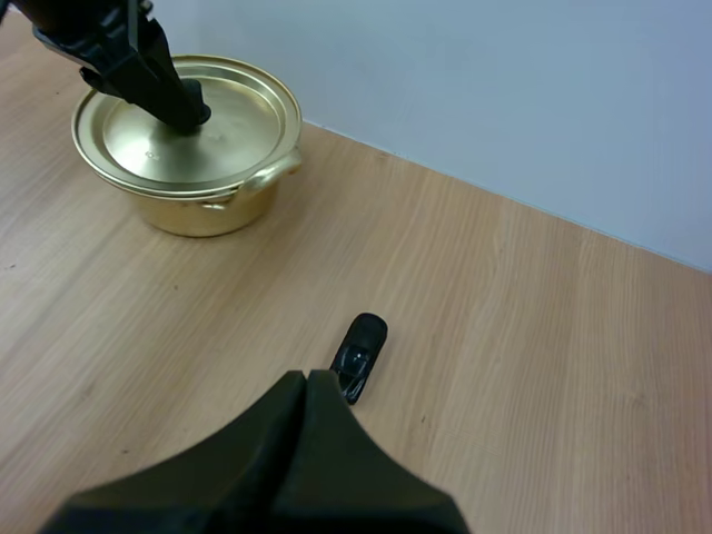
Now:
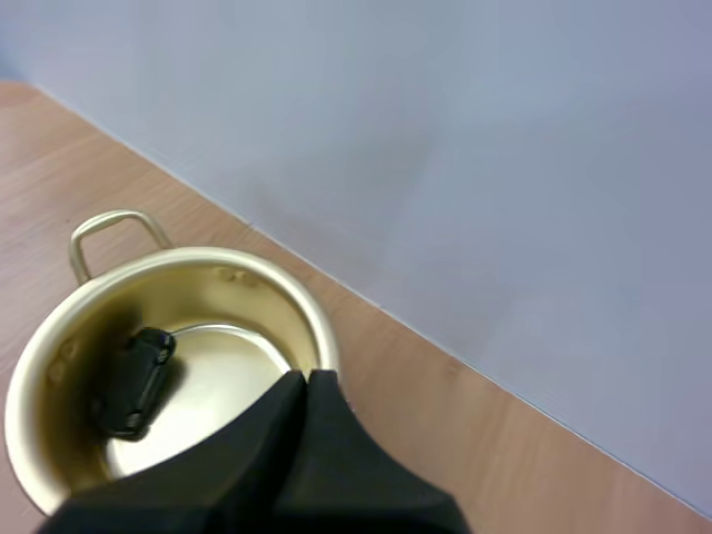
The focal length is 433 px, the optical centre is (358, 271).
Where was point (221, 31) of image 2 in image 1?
out of view
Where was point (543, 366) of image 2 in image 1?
[442, 128]
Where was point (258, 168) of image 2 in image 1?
[216, 20]
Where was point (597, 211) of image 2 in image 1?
out of view
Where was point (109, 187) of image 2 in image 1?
hidden
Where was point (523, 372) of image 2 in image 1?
[431, 141]
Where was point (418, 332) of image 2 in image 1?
[356, 137]
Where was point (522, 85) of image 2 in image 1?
out of view
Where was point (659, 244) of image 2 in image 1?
out of view
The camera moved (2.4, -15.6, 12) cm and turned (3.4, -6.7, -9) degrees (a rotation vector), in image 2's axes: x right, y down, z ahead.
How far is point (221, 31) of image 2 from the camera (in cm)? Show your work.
Same point in image 1: out of view, so can't triangulate
Depth by eye ≈ 24.7 cm
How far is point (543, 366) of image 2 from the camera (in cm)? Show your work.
Same point in image 1: (442, 128)
Lens distortion: small
Without the rotation = (442, 128) rotated by (-3.4, 6.7, 9) degrees = (514, 171)
Disparity in y = 171 - 366 = -195 px
Pixels from centre = 171 - 271 = -100 px
Depth = (focal length × move down - pixels from centre × move ahead) / disparity = (433 × (-15.6) - (-100) × 12) / (-195) = (-6754.8 - (-1200)) / (-195) = -5554.8 / (-195) = 28.5 cm
